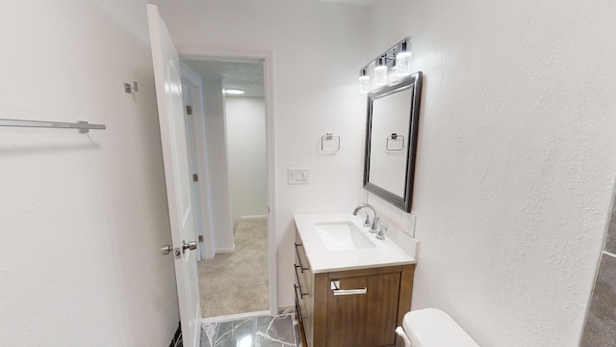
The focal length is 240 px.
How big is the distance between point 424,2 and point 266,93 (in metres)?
1.07

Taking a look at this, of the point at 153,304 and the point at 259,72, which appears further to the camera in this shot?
the point at 259,72

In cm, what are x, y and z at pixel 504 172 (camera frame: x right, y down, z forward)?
(64, 0, 78)

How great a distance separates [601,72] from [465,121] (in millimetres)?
391

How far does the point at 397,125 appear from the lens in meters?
1.39

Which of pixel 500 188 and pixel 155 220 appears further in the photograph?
pixel 155 220

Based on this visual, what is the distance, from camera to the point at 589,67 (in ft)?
1.87

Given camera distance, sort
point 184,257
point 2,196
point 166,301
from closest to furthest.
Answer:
point 2,196, point 184,257, point 166,301

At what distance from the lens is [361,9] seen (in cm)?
172

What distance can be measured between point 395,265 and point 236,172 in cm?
334

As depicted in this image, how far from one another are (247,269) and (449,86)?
2553mm

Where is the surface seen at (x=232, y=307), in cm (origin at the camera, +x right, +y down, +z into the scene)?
(-66, 118, 207)

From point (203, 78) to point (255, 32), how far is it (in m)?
1.34

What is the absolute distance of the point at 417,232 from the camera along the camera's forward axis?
1261 millimetres

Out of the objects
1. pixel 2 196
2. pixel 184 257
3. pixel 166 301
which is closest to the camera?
pixel 2 196

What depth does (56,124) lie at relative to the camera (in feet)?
2.05

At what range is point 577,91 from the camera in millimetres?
590

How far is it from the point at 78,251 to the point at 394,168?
1467 millimetres

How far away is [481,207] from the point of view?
87 centimetres

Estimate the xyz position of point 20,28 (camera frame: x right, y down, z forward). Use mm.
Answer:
(-722, -364, 595)

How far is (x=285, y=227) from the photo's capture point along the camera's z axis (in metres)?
1.88

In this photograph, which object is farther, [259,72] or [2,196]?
[259,72]

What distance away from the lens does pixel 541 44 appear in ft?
2.19
